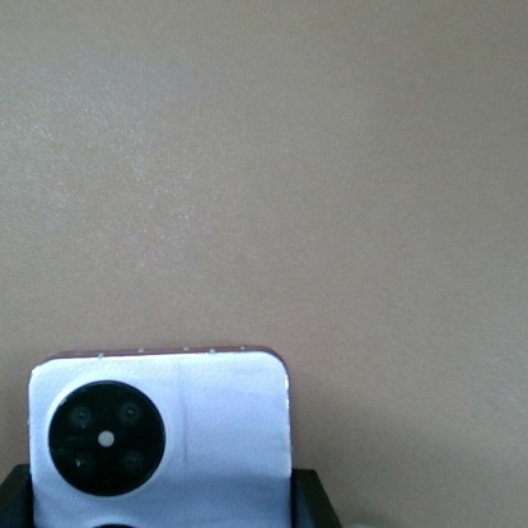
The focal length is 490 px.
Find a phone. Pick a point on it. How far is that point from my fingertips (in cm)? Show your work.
Where the fingertips would meet: pixel (170, 486), depth ≈ 16.4 cm
Phone: pixel (162, 448), depth ≈ 14.1 cm
Forward = object depth − fingertip depth = 14.1 − 16.4 = -2.3 cm
Right of the fingertips ≈ -0.1 cm
Down from the fingertips ≈ -1.9 cm
Distance = √(forward² + right² + down²) = √((-2.3)² + (-0.1)² + (-1.9)²) = 3.0 cm
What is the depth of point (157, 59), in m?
0.16
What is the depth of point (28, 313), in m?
0.15
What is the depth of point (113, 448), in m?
0.14
